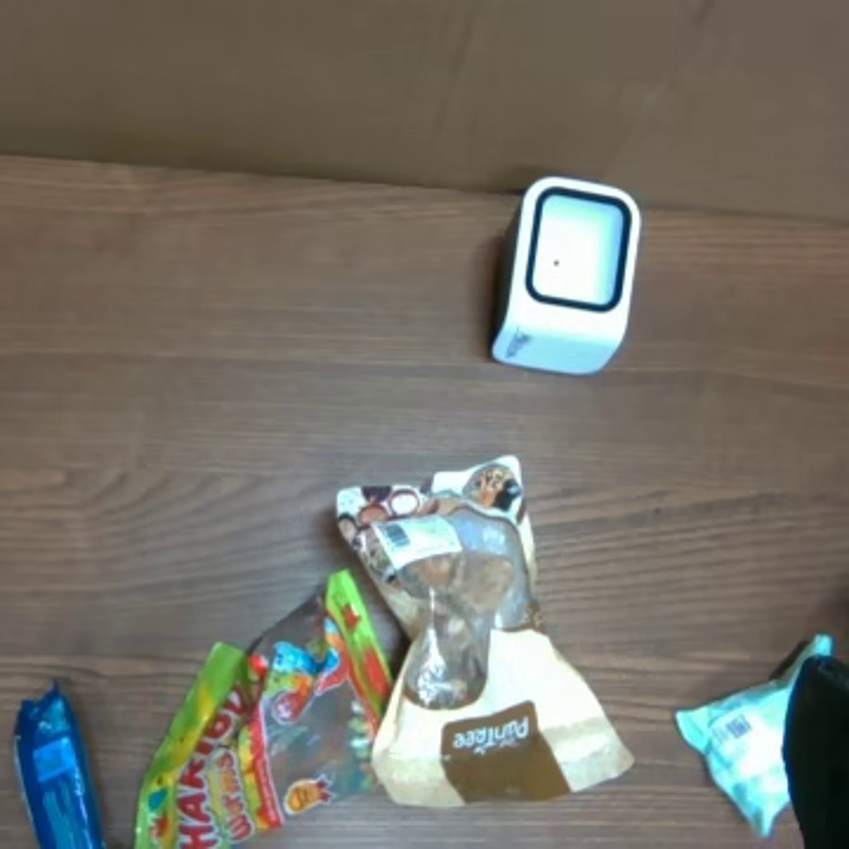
Input: If you stood in front of the camera facing into its lens, which hand would be on the side of the white barcode scanner: right or left?
Output: left
Input: Should the camera pan left to bring the white barcode scanner to the centre of the shot?
Output: no
